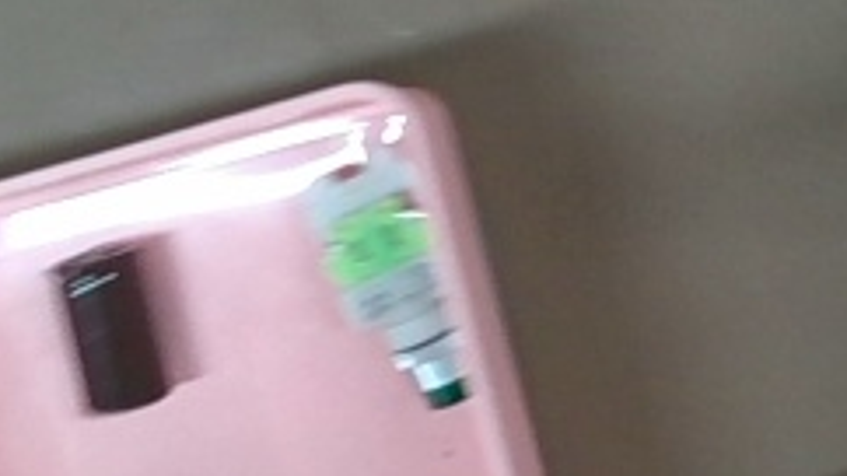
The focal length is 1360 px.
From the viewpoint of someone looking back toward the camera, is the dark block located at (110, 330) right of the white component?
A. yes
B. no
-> A
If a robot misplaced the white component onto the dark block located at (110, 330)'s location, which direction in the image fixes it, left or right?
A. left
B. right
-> B
